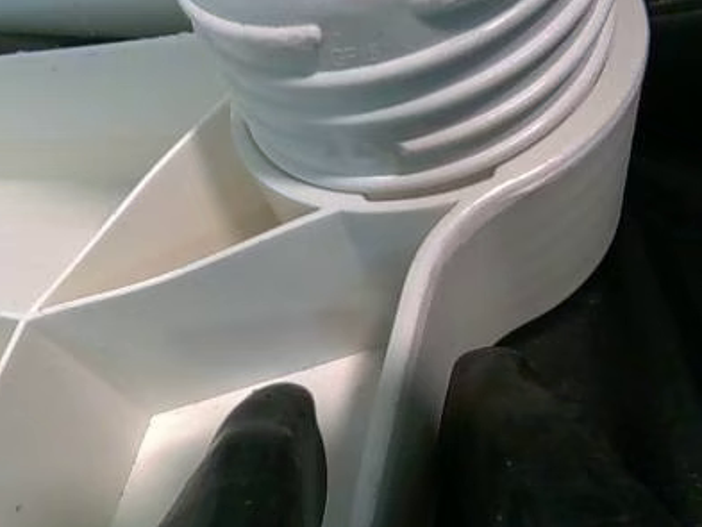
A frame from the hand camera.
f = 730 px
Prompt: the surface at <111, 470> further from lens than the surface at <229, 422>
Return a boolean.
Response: True

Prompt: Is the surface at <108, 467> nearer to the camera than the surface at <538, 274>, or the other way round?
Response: The surface at <538, 274>

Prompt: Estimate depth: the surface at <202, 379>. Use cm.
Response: 13.5cm

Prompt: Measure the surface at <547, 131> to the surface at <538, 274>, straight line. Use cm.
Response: 3.0cm

